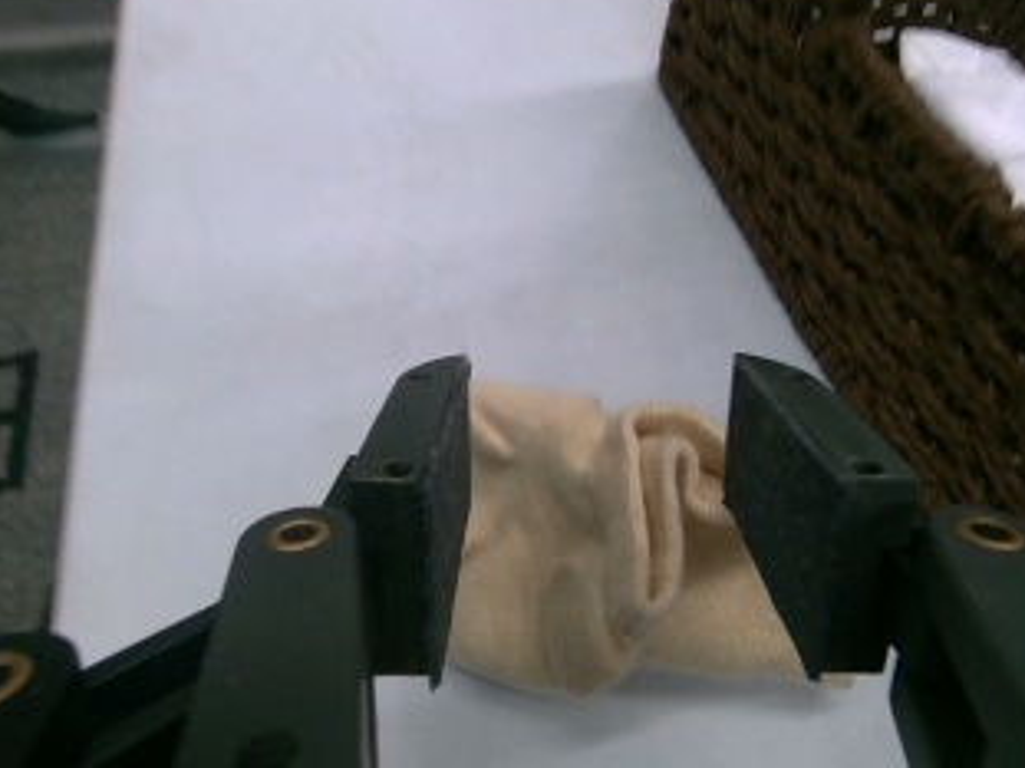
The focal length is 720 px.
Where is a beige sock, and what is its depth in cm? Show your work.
Pixel: (594, 538)
Edges: (623, 676), (646, 406)
Size in pixels = √((646 - 623)² + (676 - 406)²) = 271 px
Real size ≈ 5.1 cm
Depth = focal length × real size / size in pixels = 720 × 5.1 / 271 = 13.5 cm
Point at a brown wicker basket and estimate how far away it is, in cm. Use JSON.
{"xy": [954, 308], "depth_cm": 16.2}
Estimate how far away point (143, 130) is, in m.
0.25
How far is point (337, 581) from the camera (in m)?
0.06
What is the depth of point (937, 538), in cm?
6.7
